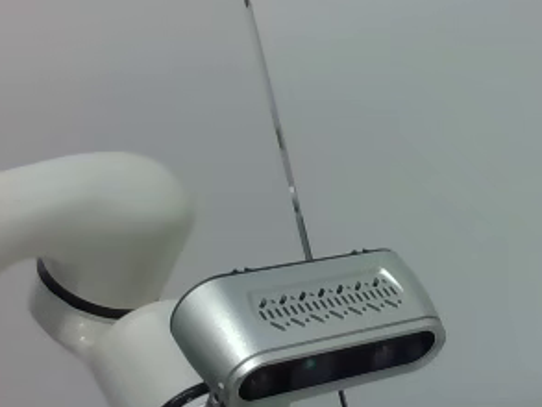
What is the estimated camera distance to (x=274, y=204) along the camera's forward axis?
86.7 cm

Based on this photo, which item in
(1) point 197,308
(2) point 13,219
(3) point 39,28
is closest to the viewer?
(1) point 197,308

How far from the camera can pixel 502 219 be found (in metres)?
0.886

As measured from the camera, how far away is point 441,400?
89.2 centimetres

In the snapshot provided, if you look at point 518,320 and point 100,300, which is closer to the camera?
point 100,300

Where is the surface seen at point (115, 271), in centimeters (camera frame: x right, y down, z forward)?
(-7.4, 3.3, 55.5)

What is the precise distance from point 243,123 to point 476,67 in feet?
0.618

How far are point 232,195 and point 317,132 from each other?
0.266 feet

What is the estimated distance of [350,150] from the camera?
2.853 feet

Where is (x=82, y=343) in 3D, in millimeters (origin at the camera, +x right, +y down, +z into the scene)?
(-92, 69, 565)

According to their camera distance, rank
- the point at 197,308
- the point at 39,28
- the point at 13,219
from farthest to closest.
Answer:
the point at 39,28, the point at 13,219, the point at 197,308

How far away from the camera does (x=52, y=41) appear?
0.841 metres

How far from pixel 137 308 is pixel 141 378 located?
0.179 ft

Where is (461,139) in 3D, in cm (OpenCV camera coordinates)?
(15.0, -5.1, 87.8)

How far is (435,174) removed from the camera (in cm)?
87.8

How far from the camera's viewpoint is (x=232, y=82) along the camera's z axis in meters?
0.857

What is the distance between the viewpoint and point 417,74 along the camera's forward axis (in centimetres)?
87.0

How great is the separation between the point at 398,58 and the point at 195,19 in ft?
0.515

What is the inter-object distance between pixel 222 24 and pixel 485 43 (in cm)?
20.5

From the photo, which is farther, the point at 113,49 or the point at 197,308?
the point at 113,49

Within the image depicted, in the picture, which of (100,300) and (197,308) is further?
(100,300)

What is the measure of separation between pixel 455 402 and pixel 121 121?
34.3cm

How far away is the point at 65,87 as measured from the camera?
33.25 inches
